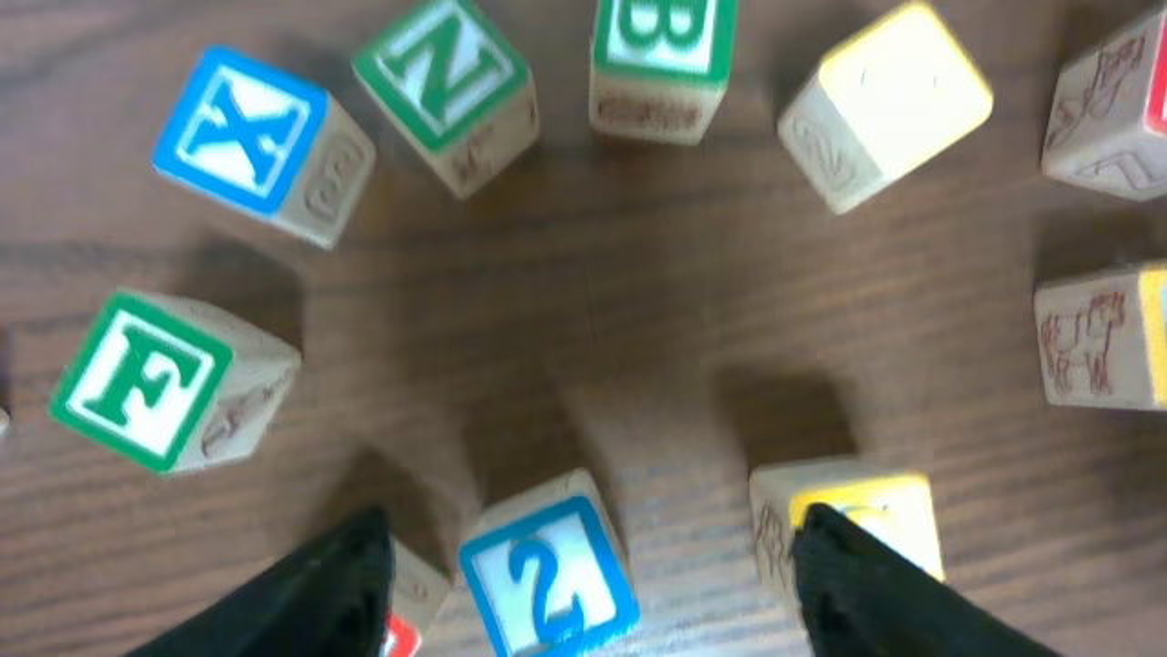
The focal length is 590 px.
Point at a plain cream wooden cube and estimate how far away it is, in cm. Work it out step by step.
Position in the image: (894, 99)
Edges: (840, 46), (919, 165)
Size in pixels = √((919 − 840)² + (165 − 46)²) = 143 px
Real size ≈ 3.1 cm
Distance = focal length × real size / size in pixels = 590 × 3.1 / 143 = 12.8 cm
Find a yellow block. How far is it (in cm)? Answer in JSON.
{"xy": [885, 502], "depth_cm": 12.0}
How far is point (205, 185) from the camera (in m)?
0.125
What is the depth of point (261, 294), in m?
0.154
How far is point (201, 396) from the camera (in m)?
0.122
